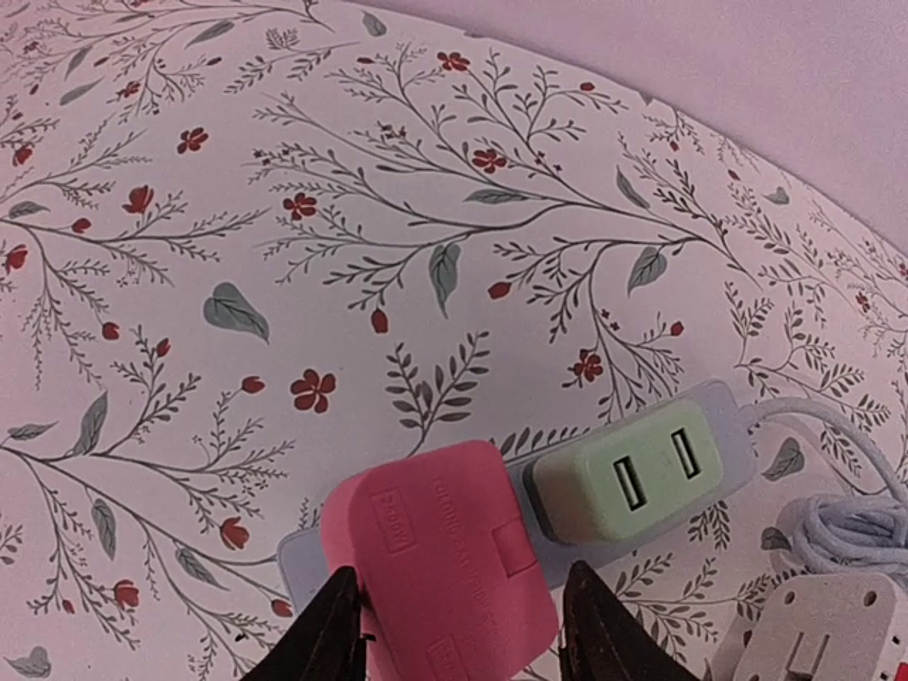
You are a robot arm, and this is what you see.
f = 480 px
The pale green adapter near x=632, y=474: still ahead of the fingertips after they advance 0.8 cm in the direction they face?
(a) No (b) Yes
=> b
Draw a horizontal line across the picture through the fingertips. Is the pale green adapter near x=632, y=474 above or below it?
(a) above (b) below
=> a
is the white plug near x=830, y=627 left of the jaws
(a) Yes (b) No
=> b
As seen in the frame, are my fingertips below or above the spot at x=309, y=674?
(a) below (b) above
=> b
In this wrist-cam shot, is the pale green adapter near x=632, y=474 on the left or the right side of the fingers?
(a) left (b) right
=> b
